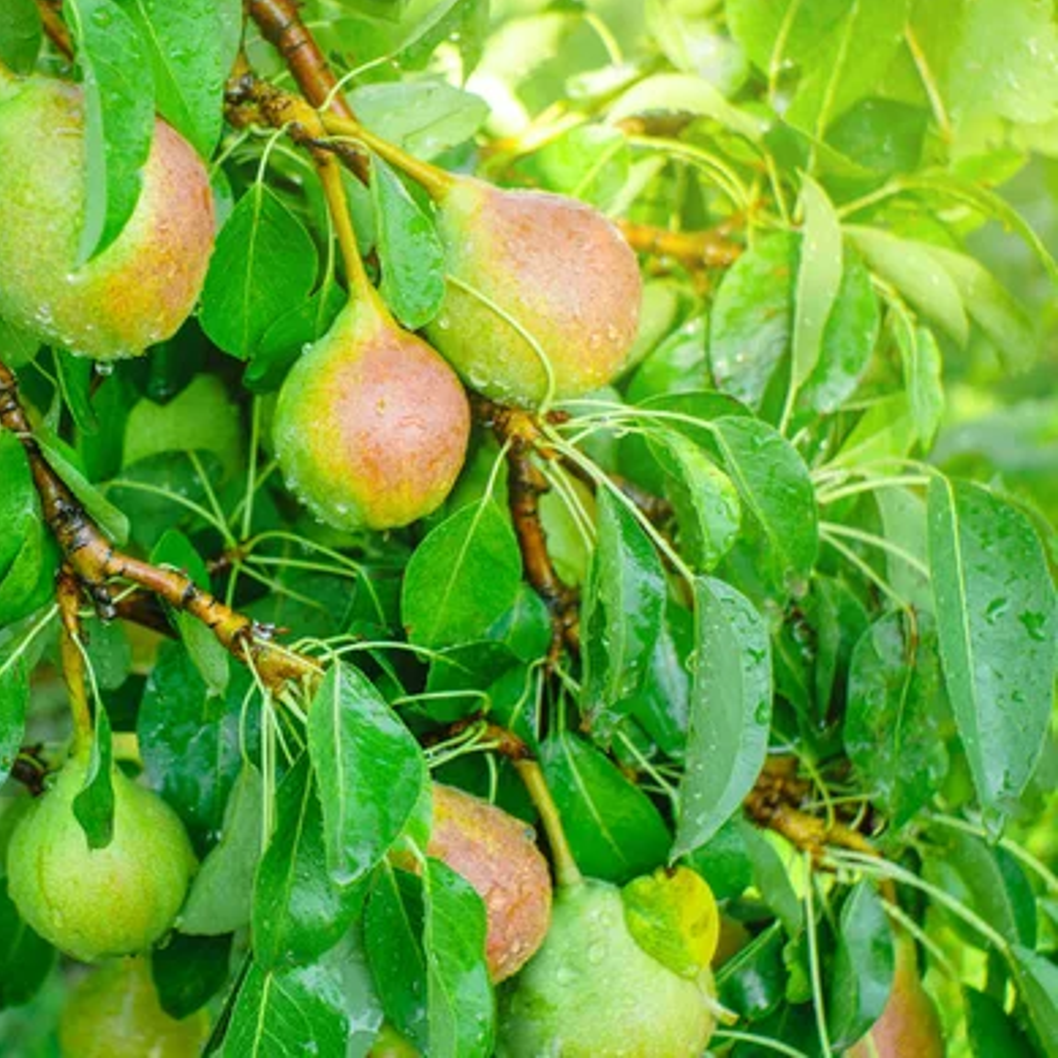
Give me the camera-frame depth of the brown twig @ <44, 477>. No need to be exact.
69 cm

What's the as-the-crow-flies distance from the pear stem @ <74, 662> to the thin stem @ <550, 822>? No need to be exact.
15 cm

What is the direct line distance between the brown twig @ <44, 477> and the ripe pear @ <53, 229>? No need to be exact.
9 cm

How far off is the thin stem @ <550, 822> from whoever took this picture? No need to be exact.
73 cm

